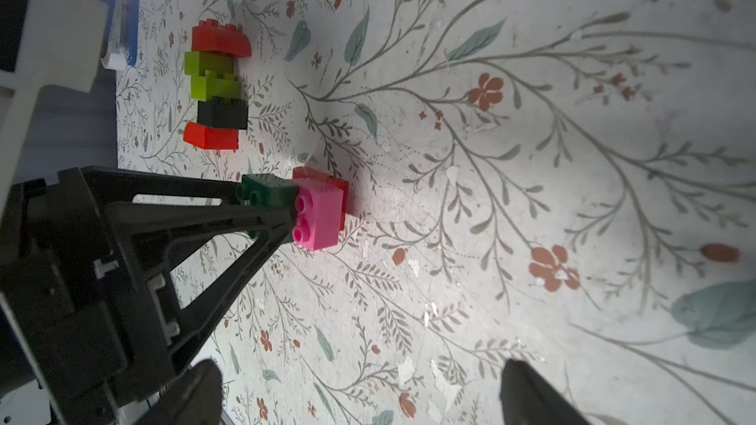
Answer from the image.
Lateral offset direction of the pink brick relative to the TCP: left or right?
left
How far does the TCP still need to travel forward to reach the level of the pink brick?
0.105 m
